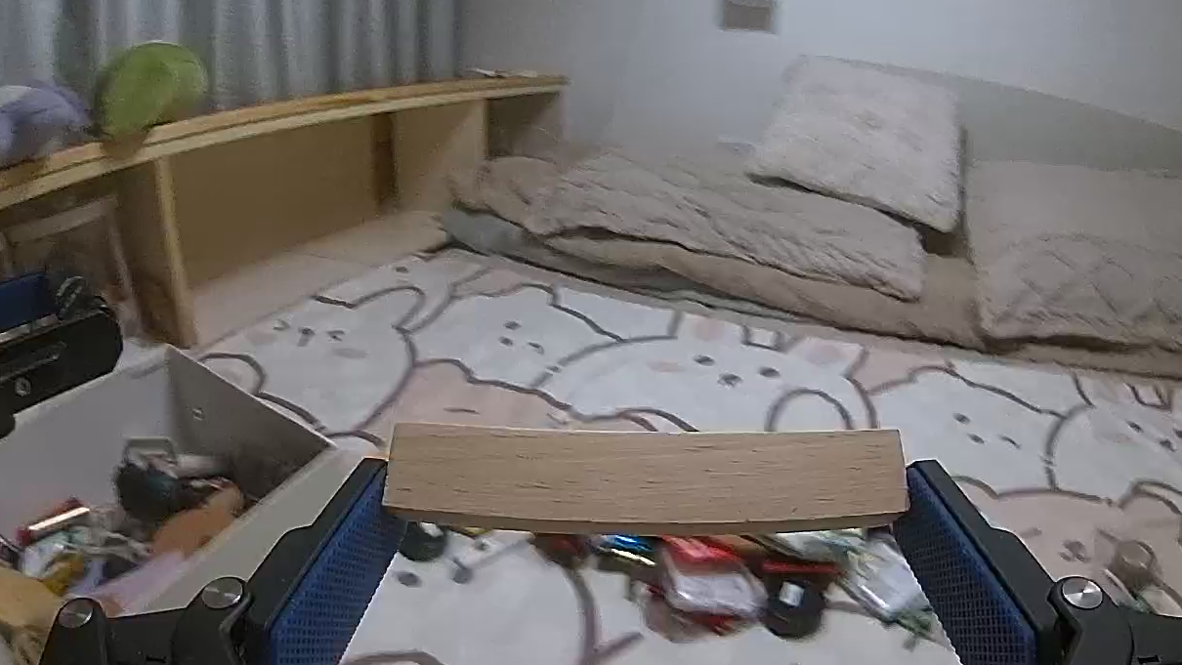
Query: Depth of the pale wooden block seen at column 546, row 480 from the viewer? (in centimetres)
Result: 10.2 cm.
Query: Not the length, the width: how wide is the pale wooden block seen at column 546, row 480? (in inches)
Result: 0.7 in.
